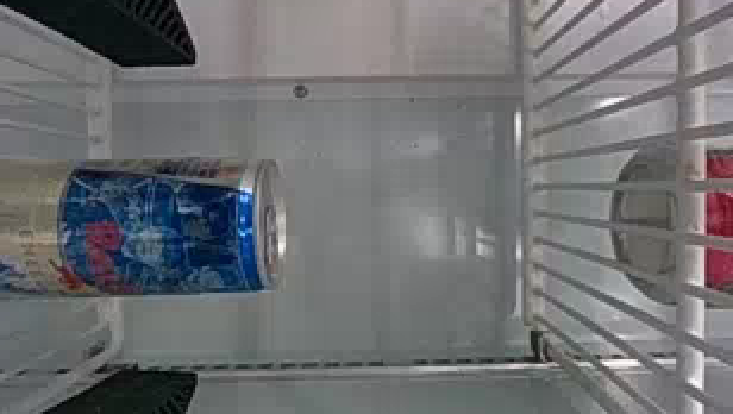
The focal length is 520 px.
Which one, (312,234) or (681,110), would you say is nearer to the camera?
(681,110)

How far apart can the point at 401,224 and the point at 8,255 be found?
22.0 centimetres

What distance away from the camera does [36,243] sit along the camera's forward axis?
182mm

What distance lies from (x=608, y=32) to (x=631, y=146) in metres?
0.055

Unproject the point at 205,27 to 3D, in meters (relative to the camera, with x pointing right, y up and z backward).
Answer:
(-0.104, 0.117, -0.341)

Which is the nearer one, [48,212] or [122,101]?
[48,212]

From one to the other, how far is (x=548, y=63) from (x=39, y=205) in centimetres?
28.8

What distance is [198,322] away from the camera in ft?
1.153

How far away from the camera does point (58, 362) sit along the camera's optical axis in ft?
1.074

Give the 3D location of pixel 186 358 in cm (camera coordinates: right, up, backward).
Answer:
(-12.0, -10.2, -35.1)

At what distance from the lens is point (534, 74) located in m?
0.327

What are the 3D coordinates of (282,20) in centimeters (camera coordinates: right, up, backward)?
(-5.5, 12.2, -34.1)

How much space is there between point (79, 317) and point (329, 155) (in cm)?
19.8

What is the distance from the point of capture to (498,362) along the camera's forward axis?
31.9 centimetres

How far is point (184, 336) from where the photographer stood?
0.351 meters

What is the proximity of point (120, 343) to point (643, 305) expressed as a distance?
0.357 metres

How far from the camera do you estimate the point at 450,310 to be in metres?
0.346

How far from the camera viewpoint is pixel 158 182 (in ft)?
0.613

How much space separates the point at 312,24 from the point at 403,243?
15.6 cm

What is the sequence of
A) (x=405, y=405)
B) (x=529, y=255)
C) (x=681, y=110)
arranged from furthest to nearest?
1. (x=529, y=255)
2. (x=405, y=405)
3. (x=681, y=110)

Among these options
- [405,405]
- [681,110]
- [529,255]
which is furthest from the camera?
[529,255]

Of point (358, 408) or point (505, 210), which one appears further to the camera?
point (505, 210)

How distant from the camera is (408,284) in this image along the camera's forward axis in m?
0.347
